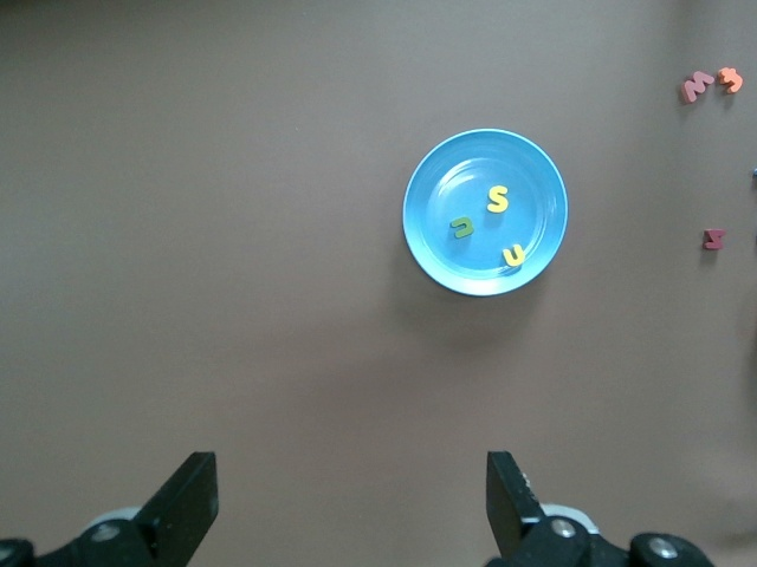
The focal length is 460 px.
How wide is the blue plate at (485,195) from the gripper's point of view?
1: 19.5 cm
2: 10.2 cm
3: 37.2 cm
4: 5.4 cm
1
